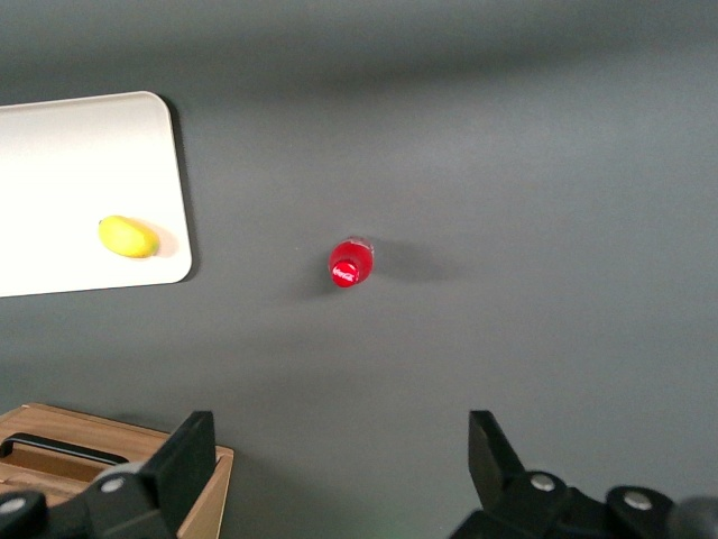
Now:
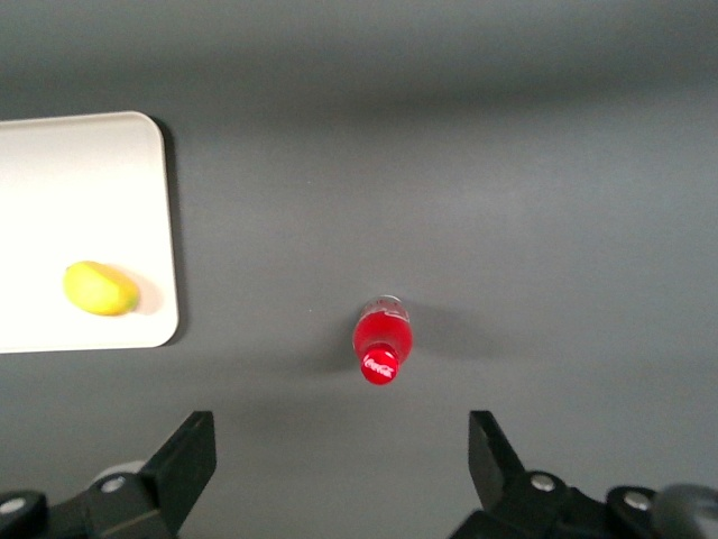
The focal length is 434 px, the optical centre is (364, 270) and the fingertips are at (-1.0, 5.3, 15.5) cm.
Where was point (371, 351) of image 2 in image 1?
[338, 264]
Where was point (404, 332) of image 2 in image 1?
[366, 255]
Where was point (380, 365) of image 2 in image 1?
[345, 273]
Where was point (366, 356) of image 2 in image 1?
[334, 267]
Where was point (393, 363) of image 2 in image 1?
[354, 272]
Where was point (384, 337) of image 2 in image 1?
[349, 256]
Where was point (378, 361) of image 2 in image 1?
[343, 270]
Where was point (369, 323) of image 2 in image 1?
[339, 249]
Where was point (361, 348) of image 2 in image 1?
[332, 264]
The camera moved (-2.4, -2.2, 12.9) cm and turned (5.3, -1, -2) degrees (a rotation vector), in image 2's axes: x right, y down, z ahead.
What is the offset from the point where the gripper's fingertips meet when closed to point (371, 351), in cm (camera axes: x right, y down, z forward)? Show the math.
In image 1: (338, 264)
Lens distortion: small
Without the rotation = (338, 264) rotated by (-5.3, 1, 2) degrees = (345, 303)
Disparity in y = 303 − 351 = -48 px
Pixels from centre = 303 − 270 = 33 px
Depth = (focal length × move down − pixels from centre × move ahead) ÷ disparity = (434 × (-2.2) − 33 × 12.9) ÷ (-48) = (-954.8 − 425.7) ÷ (-48) = -1380.5 ÷ (-48) = 28.8 cm
Right of the camera = (x − centre x) × depth ÷ focal length = (371 − 364) × 28.8 ÷ 434 = 0.5 cm
Down from the camera = (y − centre y) × depth ÷ focal length = (351 − 270) × 28.8 ÷ 434 = 5.4 cm
Offset = (right, down, depth) − fingertips = (0.5, 5.4, 28.8) − (-1.0, 5.3, 15.5) = (1.5, 0.1, 13.3) cm
Would closing now pinch that exact spot? no
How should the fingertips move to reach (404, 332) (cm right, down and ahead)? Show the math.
In image 1: (366, 255)
Lens distortion: small
Without the rotation = (366, 255) rotated by (-5.3, 1, 2) degrees = (373, 295)
Disparity in y = 295 − 332 = -37 px
Pixels from centre = 295 − 270 = 25 px
Depth = (focal length × move down − pixels from centre × move ahead) ÷ disparity = (434 × (-2.2) − 25 × 12.9) ÷ (-37) = (-954.8 − 322.5) ÷ (-37) = -1277.3 ÷ (-37) = 34.5 cm
Right of the camera = (x − centre x) × depth ÷ focal length = (404 − 364) × 34.5 ÷ 434 = 3.2 cm
Down from the camera = (y − centre y) × depth ÷ focal length = (332 − 270) × 34.5 ÷ 434 = 4.9 cm
Offset = (right, down, depth) − fingertips = (3.2, 4.9, 34.5) − (-1.0, 5.3, 15.5) = (4.2, -0.4, 19.0) cm
Would closing now pinch that exact spot? no
